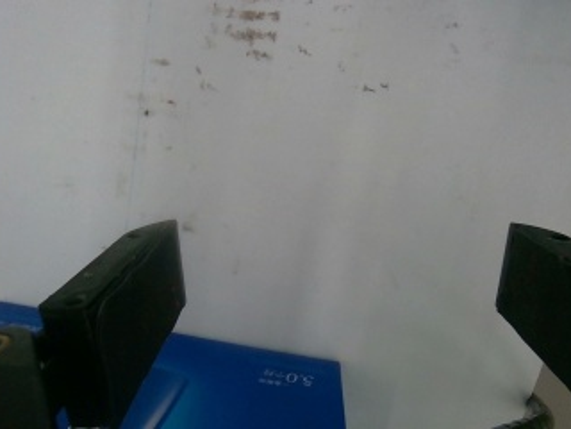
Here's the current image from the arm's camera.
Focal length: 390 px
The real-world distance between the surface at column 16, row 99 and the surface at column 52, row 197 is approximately 6 centimetres.
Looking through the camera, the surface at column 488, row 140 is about 23 centimetres away.
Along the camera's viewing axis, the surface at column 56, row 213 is 26 centimetres out.
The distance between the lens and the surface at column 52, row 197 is 26 centimetres.
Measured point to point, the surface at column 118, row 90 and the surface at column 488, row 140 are 23 centimetres apart.
